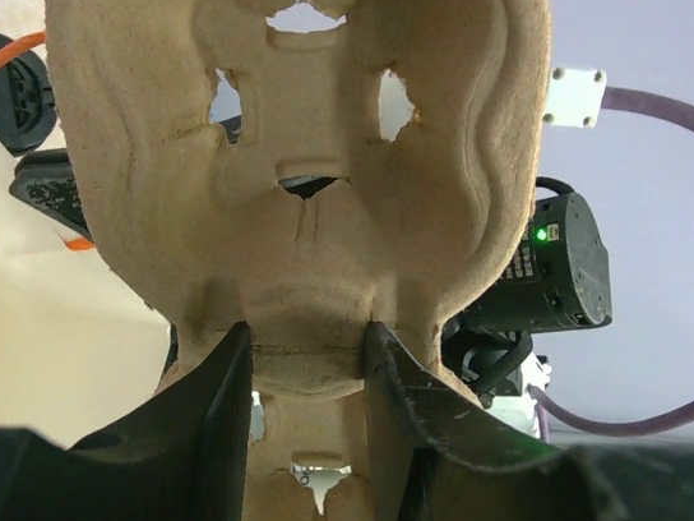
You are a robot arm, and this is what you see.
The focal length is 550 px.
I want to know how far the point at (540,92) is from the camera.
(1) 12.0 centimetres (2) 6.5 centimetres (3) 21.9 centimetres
1
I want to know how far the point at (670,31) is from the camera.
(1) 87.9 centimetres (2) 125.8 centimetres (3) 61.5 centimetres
3
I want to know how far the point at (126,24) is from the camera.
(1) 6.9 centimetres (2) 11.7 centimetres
2
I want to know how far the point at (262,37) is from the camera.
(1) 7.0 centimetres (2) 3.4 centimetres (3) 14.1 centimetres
3
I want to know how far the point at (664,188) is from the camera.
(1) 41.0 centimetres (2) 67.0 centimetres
2
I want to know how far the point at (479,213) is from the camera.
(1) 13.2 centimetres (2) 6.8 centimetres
1
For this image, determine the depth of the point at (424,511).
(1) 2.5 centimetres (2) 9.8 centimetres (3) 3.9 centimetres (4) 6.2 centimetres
4
